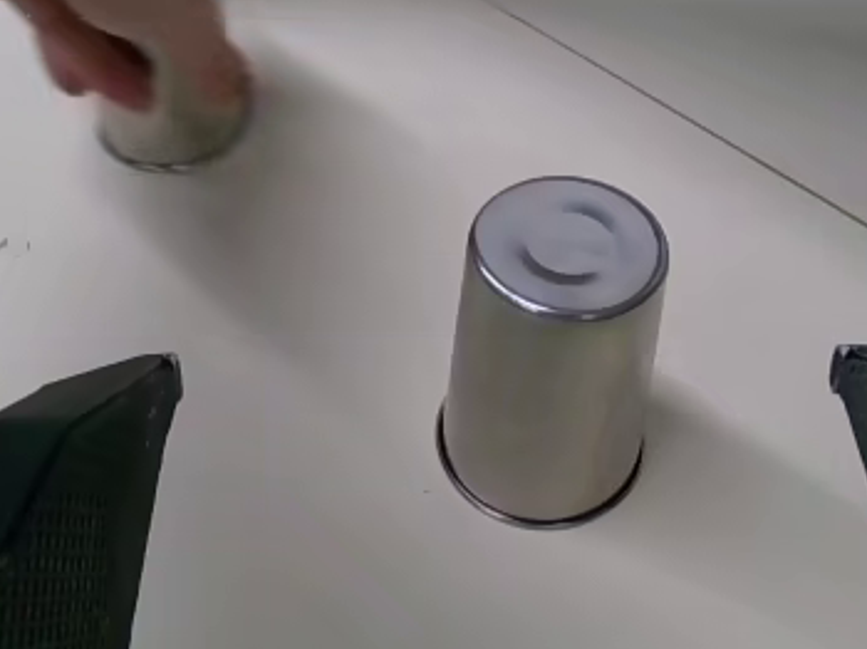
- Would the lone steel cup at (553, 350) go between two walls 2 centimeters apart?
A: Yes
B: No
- B
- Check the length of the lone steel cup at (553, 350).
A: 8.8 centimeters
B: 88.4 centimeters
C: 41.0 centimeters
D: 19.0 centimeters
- A
